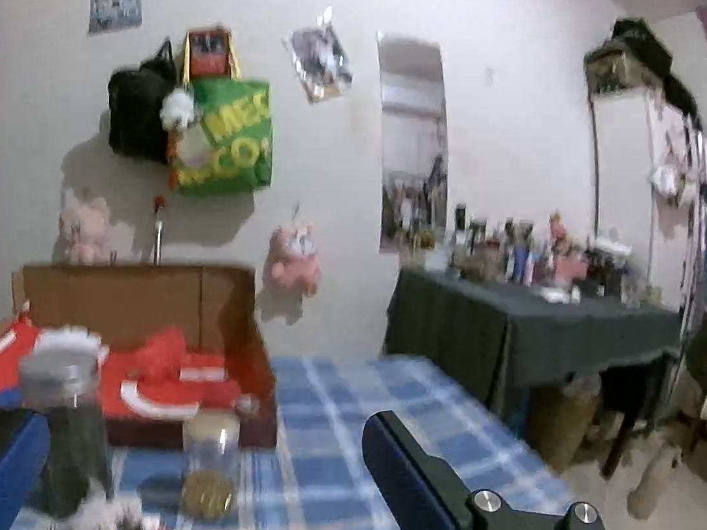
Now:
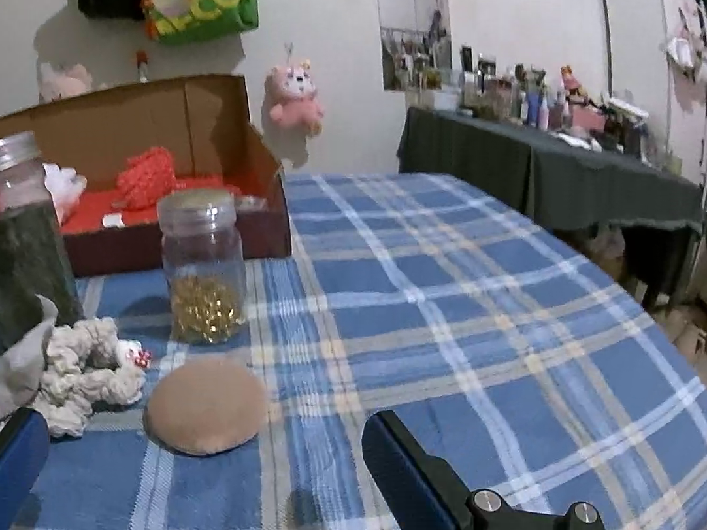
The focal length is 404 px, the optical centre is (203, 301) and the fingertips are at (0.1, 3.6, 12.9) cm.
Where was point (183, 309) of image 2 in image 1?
[191, 496]
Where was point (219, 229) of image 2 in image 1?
[226, 444]
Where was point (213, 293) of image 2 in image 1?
[214, 486]
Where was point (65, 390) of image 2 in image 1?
out of view
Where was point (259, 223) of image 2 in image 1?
[253, 425]
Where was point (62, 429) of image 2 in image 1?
out of view
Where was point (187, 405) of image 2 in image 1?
out of view
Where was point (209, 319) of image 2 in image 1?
[210, 504]
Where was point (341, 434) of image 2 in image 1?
out of view
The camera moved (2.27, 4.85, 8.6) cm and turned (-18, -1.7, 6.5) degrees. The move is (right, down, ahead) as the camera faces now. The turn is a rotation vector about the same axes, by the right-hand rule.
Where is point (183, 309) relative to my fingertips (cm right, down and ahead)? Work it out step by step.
Same point in image 1: (191, 496)
Lens distortion: too large to triangulate
Depth by eye ≈ 22.1 cm
Right of the camera = (x − centre x) × depth ÷ focal length = (183 − 203) × 22.1 ÷ 404 = -1.1 cm
Down from the camera = (y − centre y) × depth ÷ focal length = (309 − 301) × 22.1 ÷ 404 = 0.4 cm
Offset = (right, down, depth) − fingertips = (-1.1, 0.4, 22.1) − (0.1, 3.6, 12.9) = (-1.2, -3.2, 9.2) cm
Between the fingers? no
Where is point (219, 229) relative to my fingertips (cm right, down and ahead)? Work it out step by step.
Same point in image 1: (226, 444)
Lens distortion: too large to triangulate
Depth by eye ≈ 19.9 cm
Right of the camera = (x − centre x) × depth ÷ focal length = (219 − 203) × 19.9 ÷ 404 = 0.8 cm
Down from the camera = (y − centre y) × depth ÷ focal length = (229 − 301) × 19.9 ÷ 404 = -3.5 cm
Offset = (right, down, depth) − fingertips = (0.8, -3.5, 19.9) − (0.1, 3.6, 12.9) = (0.7, -7.1, 7.0) cm
Between the fingers? no
